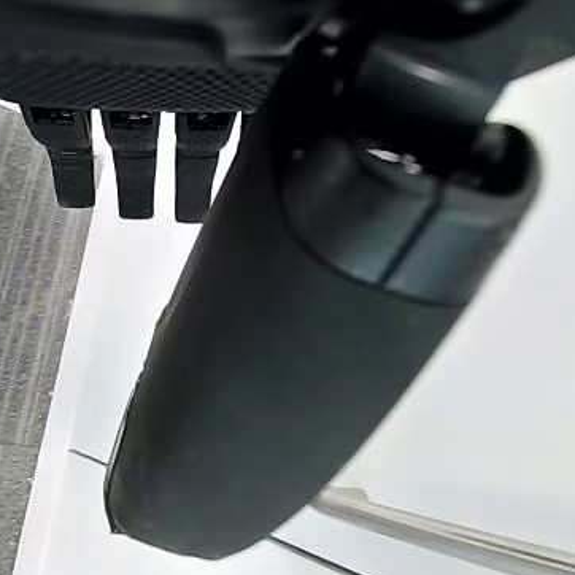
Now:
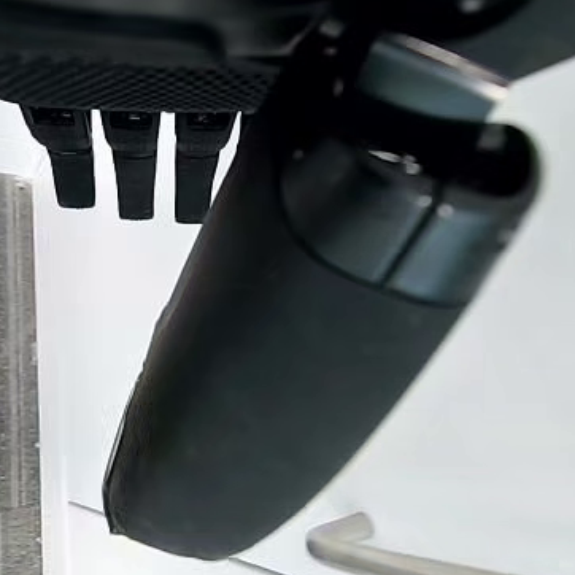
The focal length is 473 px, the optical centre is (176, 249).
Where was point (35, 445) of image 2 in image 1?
[49, 393]
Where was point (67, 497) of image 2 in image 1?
[69, 446]
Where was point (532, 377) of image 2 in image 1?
[553, 400]
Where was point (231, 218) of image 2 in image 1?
on the gripper
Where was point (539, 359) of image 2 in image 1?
[562, 386]
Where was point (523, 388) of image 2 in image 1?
[542, 408]
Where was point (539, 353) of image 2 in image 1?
[564, 380]
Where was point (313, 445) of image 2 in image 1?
on the gripper
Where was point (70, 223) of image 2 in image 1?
hidden
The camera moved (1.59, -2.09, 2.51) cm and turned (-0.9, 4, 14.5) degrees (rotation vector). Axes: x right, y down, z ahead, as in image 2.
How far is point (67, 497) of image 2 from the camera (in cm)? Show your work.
In image 1: (69, 446)
Lens distortion: small
Without the rotation = (69, 446) rotated by (0.9, -4, -14.5) degrees = (88, 465)
Parallax in y = 465 - 497 = -32 px
Pixels from centre = 465 - 249 = 216 px
Depth = (focal length * move down - pixels from centre * move ahead) / parallax = (473 * (-2.09) - 216 * 2.51) / (-32) = (-988.57 - 542.16) / (-32) = -1530.73 / (-32) = 47.8 cm
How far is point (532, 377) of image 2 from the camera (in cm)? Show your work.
In image 1: (553, 400)
Lens distortion: small
Without the rotation = (553, 400) rotated by (0.9, -4, -14.5) degrees = (524, 295)
Parallax in y = 295 - 377 = -82 px
Pixels from centre = 295 - 249 = 46 px
Depth = (focal length * move down - pixels from centre * move ahead) / parallax = (473 * (-2.09) - 46 * 2.51) / (-82) = (-988.57 - 115.46) / (-82) = -1104.03 / (-82) = 13.5 cm
